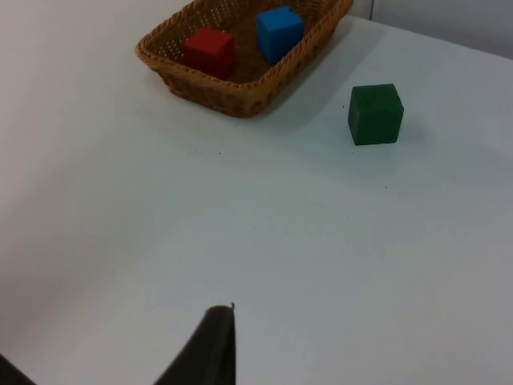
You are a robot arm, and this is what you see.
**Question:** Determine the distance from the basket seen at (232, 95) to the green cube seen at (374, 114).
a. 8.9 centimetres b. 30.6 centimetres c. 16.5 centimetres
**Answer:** c. 16.5 centimetres

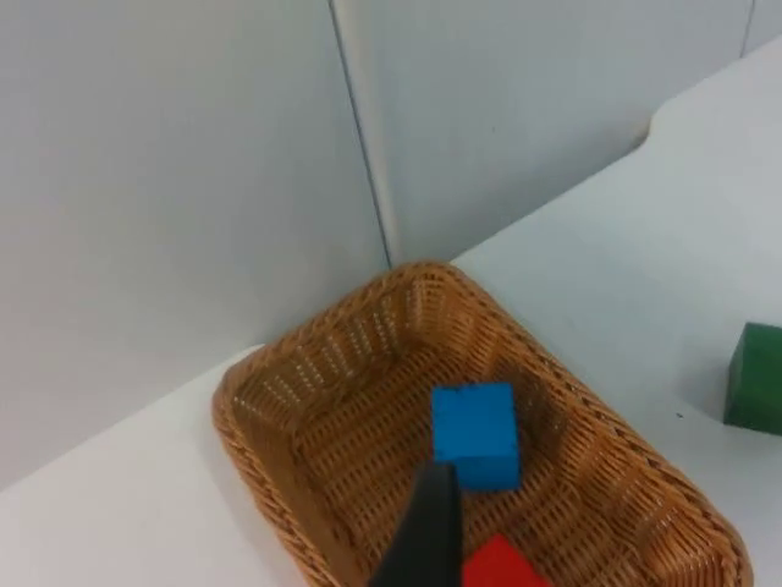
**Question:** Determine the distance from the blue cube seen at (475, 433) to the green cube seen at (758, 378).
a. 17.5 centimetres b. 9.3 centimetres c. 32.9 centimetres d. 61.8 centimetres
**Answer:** a. 17.5 centimetres

